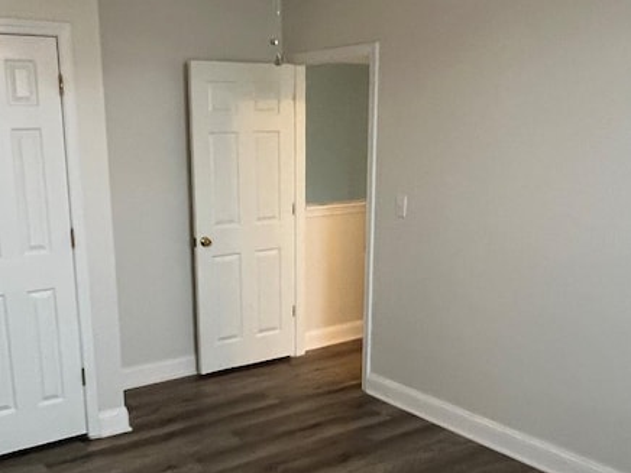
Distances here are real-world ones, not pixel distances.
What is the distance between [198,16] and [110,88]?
0.73 m

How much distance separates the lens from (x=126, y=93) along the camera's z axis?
3.89m

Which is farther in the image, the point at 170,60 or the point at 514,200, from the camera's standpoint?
the point at 170,60

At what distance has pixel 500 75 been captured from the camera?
126 inches

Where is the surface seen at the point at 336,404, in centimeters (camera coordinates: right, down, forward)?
(12, 98, 392)

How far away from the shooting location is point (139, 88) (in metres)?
3.93

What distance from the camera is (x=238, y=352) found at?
4.42m

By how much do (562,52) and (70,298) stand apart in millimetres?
2495

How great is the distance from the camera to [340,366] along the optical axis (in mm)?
4561

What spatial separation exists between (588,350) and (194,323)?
2379 mm

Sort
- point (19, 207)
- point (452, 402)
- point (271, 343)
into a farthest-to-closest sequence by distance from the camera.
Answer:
1. point (271, 343)
2. point (452, 402)
3. point (19, 207)

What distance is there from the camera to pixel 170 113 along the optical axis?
406cm

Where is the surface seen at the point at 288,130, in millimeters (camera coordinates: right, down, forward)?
(-177, -679, 4416)

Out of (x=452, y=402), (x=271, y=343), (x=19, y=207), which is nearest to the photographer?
(x=19, y=207)

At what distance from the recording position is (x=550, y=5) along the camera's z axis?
9.79 feet

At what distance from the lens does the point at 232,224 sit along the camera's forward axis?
4.27m

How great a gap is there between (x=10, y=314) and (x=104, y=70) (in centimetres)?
151

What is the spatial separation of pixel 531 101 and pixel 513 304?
3.04ft

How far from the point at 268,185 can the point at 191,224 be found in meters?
0.56

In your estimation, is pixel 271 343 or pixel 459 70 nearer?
pixel 459 70

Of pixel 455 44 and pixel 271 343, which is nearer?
pixel 455 44

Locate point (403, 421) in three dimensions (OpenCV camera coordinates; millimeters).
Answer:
(478, 1017, 3695)

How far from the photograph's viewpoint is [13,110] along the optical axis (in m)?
2.98
